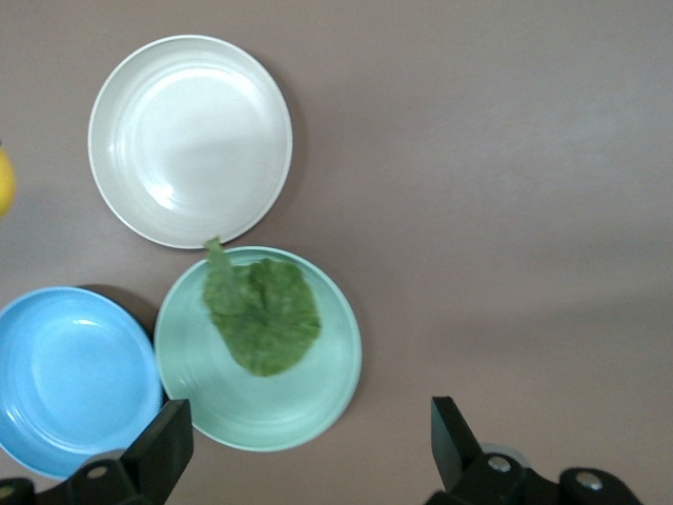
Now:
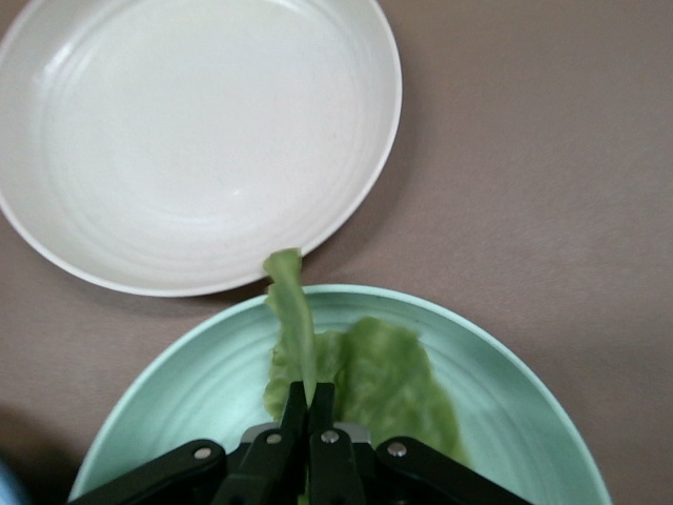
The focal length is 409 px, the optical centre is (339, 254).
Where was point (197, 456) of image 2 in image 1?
on the gripper
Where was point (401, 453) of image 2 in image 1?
on the gripper
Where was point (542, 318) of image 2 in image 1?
[358, 257]
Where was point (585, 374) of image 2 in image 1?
[374, 283]
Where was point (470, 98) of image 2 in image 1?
[337, 135]
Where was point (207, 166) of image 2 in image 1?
[196, 174]
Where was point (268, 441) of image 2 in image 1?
on the gripper
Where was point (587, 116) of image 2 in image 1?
[399, 148]
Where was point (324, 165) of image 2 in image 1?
[255, 177]
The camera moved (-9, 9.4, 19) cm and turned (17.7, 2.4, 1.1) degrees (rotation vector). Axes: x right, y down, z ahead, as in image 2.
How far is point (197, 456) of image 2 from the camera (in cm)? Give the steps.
Same point in image 1: it moves with the camera, so can't triangulate
Estimated depth ≈ 10.7 cm
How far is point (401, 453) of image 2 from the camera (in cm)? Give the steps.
Same point in image 1: it moves with the camera, so can't triangulate
Estimated depth ≈ 10.6 cm
